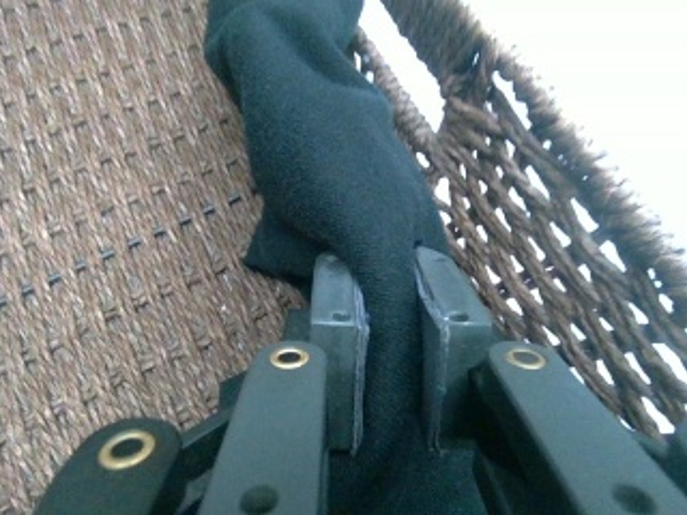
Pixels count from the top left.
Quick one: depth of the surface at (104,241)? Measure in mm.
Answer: approximately 208 mm
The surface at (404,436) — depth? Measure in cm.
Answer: approximately 8.8 cm
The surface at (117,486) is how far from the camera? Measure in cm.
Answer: approximately 5.1 cm
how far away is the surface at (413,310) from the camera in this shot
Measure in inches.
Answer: approximately 3.6 in
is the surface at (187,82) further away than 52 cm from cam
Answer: no
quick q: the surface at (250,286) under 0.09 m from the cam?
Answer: no
